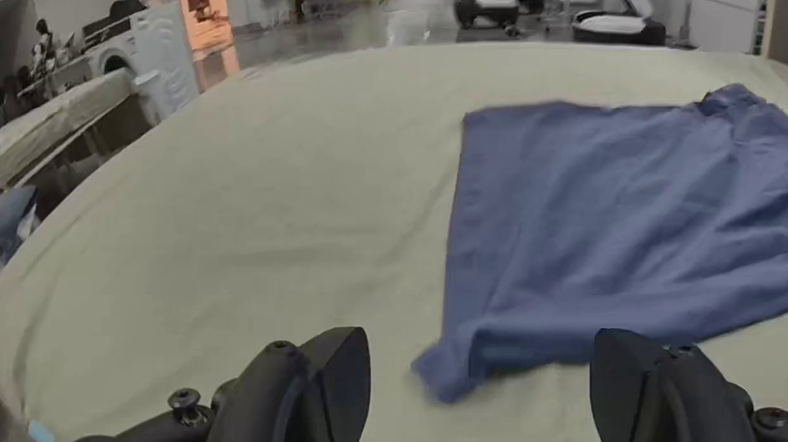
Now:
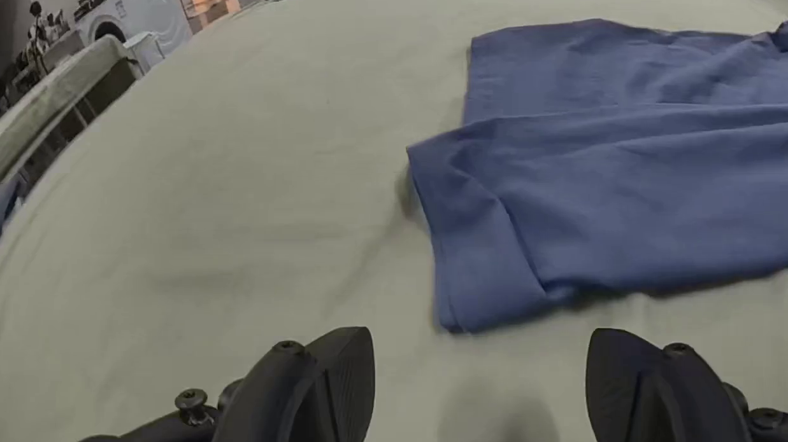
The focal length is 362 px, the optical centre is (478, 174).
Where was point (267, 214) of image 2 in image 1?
[331, 218]
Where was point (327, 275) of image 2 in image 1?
[375, 246]
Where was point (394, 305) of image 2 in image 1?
[414, 258]
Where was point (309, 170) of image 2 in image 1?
[355, 194]
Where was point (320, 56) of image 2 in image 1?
[347, 120]
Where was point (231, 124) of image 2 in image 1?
[286, 164]
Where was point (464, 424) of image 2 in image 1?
[451, 308]
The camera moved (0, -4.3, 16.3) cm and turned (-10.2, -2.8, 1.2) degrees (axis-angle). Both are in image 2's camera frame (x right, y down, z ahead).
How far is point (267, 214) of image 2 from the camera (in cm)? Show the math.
In image 1: (331, 218)
Lens distortion: too large to triangulate
Depth ≈ 21.2 cm
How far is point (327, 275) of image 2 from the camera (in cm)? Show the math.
In image 1: (375, 246)
Lens distortion: too large to triangulate
Depth ≈ 17.6 cm
